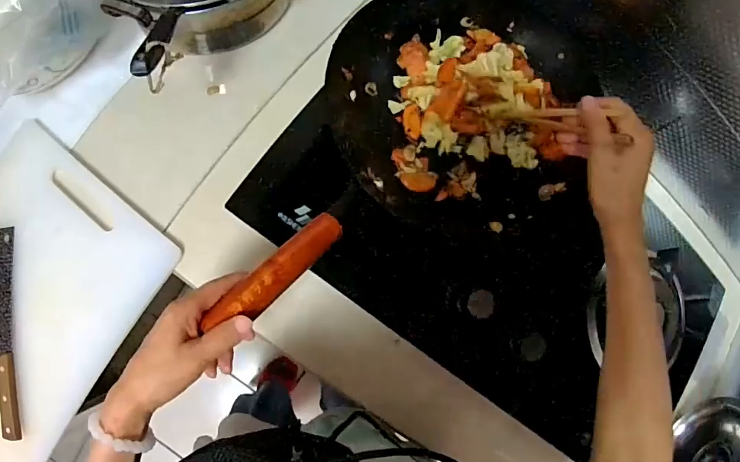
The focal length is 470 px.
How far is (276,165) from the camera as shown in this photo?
1.865 feet

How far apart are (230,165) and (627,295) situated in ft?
1.520

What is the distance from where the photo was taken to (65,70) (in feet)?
1.664

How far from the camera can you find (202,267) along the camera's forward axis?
1.774 ft

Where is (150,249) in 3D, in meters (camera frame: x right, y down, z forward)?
(-0.268, 0.016, 0.527)

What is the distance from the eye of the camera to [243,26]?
0.556 m

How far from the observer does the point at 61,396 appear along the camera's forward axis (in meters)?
0.469

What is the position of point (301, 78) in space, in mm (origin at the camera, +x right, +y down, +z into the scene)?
(-89, -204, 591)

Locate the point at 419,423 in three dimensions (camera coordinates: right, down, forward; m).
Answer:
(0.062, 0.229, 0.526)

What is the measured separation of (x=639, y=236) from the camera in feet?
1.135

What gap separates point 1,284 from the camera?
475 mm

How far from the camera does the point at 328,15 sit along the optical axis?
62.4 centimetres

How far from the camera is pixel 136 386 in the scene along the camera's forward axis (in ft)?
0.994
